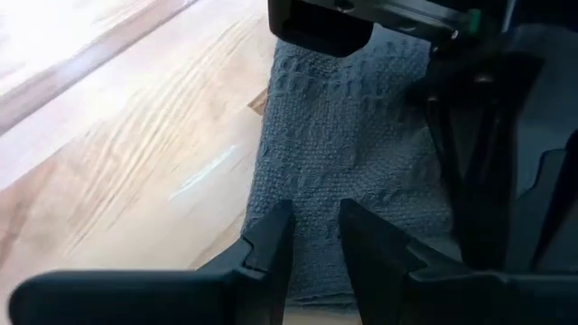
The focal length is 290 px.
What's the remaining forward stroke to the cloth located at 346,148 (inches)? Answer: 0.5 in
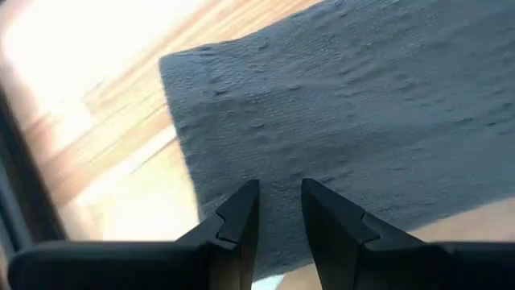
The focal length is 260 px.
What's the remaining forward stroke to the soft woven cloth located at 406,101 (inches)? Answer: 0.9 in
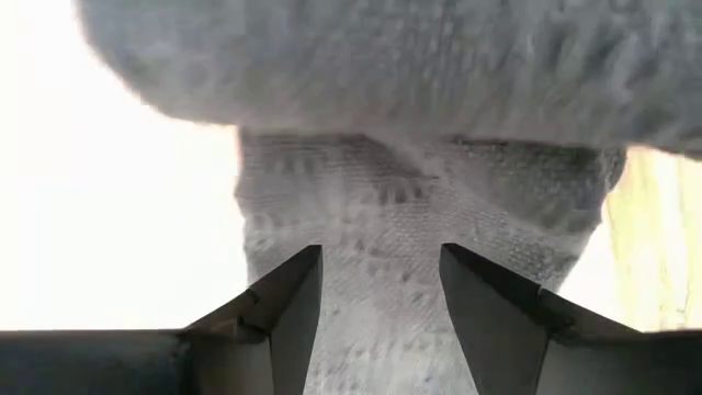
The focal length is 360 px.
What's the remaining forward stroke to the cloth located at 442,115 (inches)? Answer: 1.4 in
